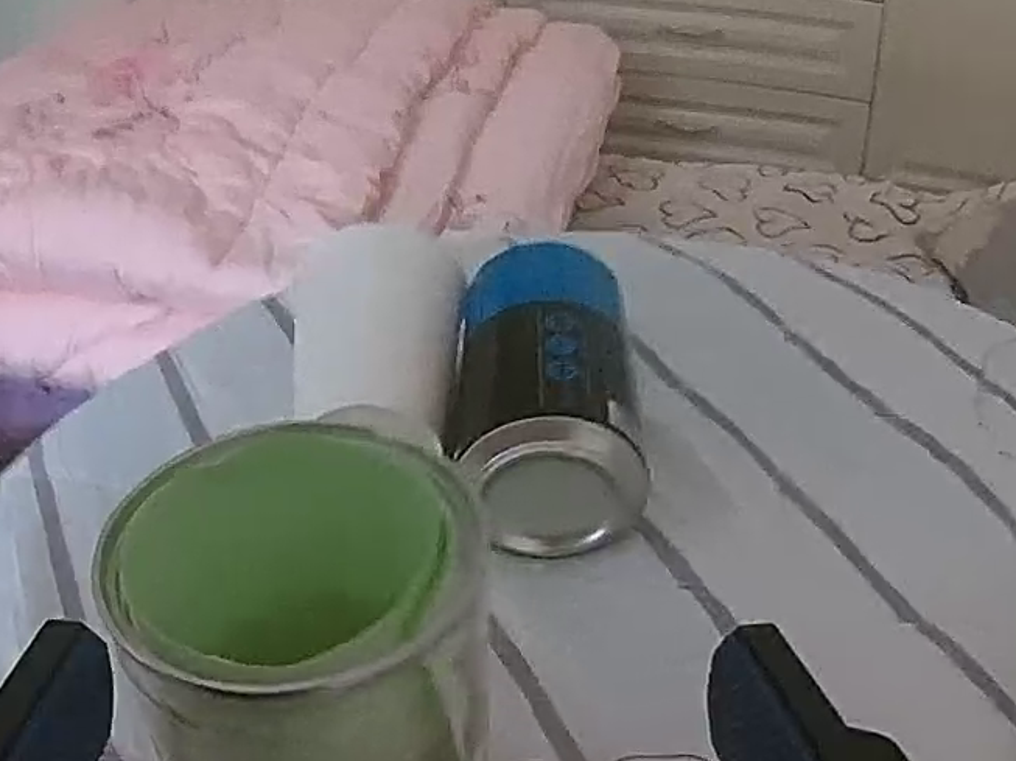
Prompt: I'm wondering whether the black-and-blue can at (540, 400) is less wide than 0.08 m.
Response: yep

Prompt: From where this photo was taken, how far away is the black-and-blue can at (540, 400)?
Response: 29.6 cm

